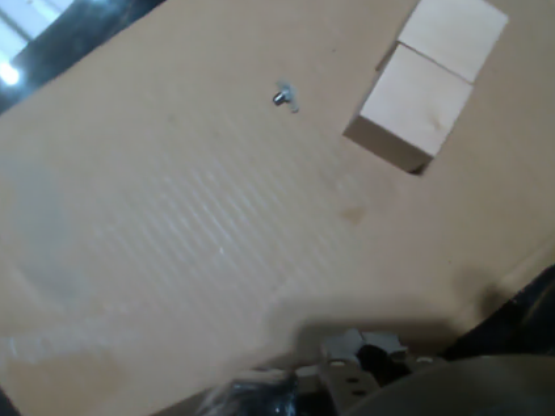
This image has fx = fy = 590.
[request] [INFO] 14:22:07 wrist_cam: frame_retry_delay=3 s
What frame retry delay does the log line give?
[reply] 3 s
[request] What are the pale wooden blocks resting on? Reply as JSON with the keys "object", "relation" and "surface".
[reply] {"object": "pale wooden blocks", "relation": "on", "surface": "brown cardboard"}
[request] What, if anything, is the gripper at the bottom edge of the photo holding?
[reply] Nothing that can be seen
[request] Less than 200 mm from the camera: is that where the block seen at (x=425, y=75) is? Format: JSON
[reply] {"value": false}
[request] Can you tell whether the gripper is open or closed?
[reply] No, too little of it is in view
[request] camera to point (x=72, y=263) distance pls
[mm] Format: JSON
[reply] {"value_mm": 370}
[request] What's the z-distance of point (x=360, y=130) from the camera? [mm] Format: JSON
[reply] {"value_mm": 367}
